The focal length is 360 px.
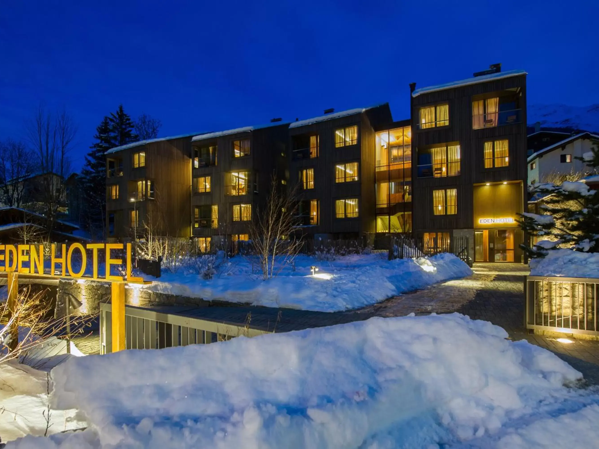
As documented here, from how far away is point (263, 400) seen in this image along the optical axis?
3270mm

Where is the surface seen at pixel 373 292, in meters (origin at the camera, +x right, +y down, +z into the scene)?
(2.18, 2.01, 10.75)

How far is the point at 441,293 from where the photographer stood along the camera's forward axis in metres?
11.6

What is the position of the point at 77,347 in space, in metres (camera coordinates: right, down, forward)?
(-6.56, 3.65, 10.60)

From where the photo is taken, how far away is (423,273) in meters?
14.6

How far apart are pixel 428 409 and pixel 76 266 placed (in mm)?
19082

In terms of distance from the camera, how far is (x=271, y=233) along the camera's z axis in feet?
49.4

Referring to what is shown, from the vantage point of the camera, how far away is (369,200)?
103ft

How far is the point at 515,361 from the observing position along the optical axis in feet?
14.0

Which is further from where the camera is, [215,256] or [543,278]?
[215,256]

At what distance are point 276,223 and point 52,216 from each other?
68.4ft

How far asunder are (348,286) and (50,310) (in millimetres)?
15433

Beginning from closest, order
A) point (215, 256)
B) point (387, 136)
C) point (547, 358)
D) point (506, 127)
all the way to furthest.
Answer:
point (547, 358) → point (215, 256) → point (506, 127) → point (387, 136)

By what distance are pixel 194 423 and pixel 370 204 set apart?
29.9 m

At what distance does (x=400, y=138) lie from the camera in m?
32.8

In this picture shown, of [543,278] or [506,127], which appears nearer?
[543,278]

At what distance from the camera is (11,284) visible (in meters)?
10.2

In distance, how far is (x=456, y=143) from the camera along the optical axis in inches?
1098

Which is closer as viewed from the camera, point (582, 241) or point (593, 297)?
point (593, 297)

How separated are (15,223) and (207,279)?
103 feet

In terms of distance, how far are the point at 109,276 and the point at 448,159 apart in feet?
87.4

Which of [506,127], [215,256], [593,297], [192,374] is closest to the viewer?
[192,374]

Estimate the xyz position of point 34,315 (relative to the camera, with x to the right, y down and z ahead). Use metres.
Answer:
(-6.83, 2.35, 9.23)
